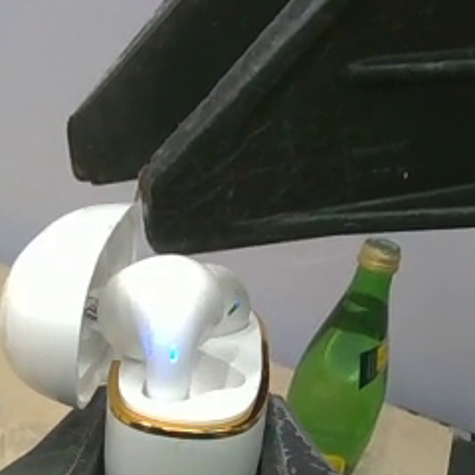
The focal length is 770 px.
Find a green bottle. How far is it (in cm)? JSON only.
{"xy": [343, 373], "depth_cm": 53.0}
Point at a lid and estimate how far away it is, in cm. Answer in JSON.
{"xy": [56, 349], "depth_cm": 9.9}
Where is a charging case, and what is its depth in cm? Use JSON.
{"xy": [181, 458], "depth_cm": 9.9}
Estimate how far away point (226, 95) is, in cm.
10.6
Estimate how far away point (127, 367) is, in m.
0.106
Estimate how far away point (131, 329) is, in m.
0.103
